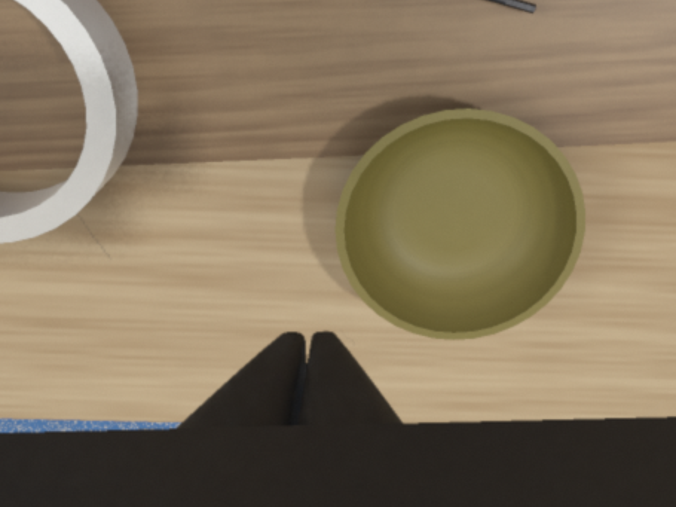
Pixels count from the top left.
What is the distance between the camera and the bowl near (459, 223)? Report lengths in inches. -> 10.7in
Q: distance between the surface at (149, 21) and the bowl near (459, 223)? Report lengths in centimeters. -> 12.5cm
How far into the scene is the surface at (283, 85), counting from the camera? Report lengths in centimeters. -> 25.6cm
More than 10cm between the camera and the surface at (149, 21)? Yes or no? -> yes
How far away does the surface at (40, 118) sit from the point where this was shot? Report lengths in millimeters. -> 265mm
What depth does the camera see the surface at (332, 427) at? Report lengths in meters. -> 0.061m
